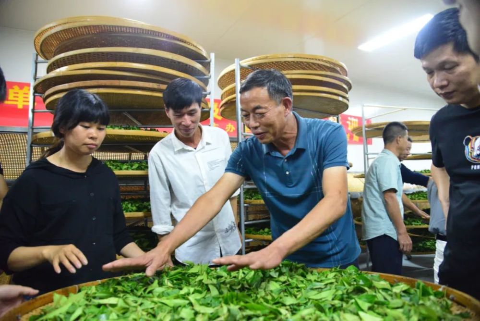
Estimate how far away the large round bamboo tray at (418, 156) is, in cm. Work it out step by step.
Edge pixels: (405, 158), (432, 157)
True size ≈ 35.5 cm
Size in pixels = √((432 - 405)² + (158 - 157)²) = 27 px
Focal length ≈ 320 px
Depth = focal length × true size / size in pixels = 320 × 35.5 / 27 = 420.7 cm
